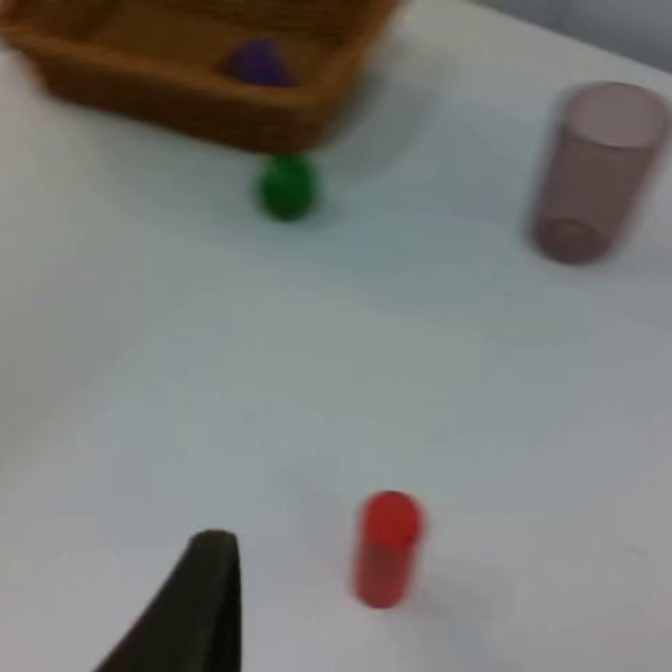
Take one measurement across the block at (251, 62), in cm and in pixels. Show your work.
Actual size ≈ 4.5 cm
Edges: (227, 62), (284, 62)
Size in the image = 284 - 227 = 57 px
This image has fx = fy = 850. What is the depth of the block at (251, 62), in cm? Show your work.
Depth = focal length * actual size / size in the image = 850 * 4.5 / 57 = 67.1 cm
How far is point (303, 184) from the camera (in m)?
0.572
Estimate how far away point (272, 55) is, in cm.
66.3
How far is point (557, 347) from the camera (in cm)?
51.4
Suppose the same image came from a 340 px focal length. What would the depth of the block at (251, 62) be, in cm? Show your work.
Depth = focal length * actual size / size in the image = 340 * 4.5 / 57 = 26.8 cm
